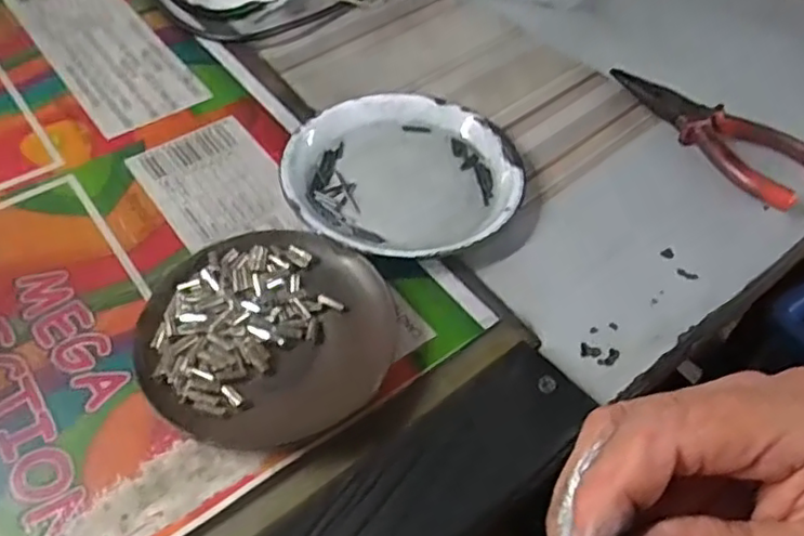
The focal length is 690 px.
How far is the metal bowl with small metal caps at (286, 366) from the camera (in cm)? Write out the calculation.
Edges: (133, 340), (398, 340)
Physical size: about 12.4 cm
Size in the image = 398 - 133 = 265 px
Distance from the camera = focal length * physical size / size in the image = 690 * 12.4 / 265 = 32.3 cm
